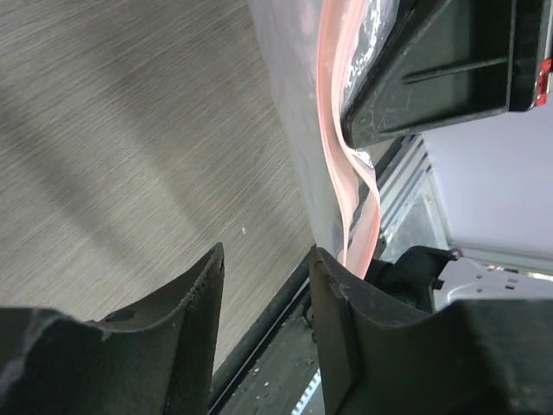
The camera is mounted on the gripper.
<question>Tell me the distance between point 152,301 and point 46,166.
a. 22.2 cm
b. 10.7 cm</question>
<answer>a</answer>
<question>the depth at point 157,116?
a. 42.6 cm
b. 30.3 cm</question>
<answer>b</answer>
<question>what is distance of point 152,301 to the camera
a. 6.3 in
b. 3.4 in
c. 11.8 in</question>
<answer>b</answer>
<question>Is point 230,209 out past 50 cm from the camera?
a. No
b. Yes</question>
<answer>a</answer>
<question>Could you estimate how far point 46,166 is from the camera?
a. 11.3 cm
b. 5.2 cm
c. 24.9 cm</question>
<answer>c</answer>
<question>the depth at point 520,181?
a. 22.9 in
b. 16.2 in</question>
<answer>a</answer>
